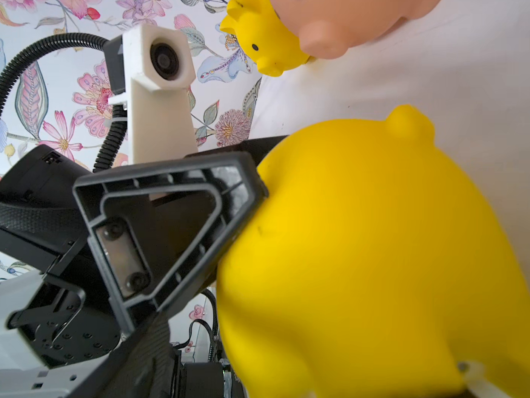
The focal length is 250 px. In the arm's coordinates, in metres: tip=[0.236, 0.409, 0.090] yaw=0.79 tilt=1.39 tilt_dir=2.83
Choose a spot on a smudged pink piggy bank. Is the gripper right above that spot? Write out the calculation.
Smudged pink piggy bank: pixel (338, 5)
Going straight down, the gripper lands at: (421, 338)
Offset right in the picture ≈ 0.058 m (measured in the arm's xy plane; from this camera angle, the point appears left of the landing spot)
Offset up in the picture ≈ 0.135 m
Picture right, in the arm's axes = (cos(yaw), sin(yaw)) = (cos(0.79), sin(0.79)) = (0.704, 0.710)
Picture up, in the arm's axes = (-sin(yaw), cos(yaw)) = (-0.710, 0.704)
Move = offset right * picture right + offset up * picture up = 0.058 * (0.704, 0.710) + 0.135 * (-0.710, 0.704) = (-0.055, 0.136) m
Goal = tip + move = (0.236, 0.409) + (-0.055, 0.136) = (0.181, 0.545) m
Distance to move = sqrt((-0.055)^2 + 0.136^2) = 0.147 m
Lined up (within 0.02 m)? 0.147 >= 0.02, so no
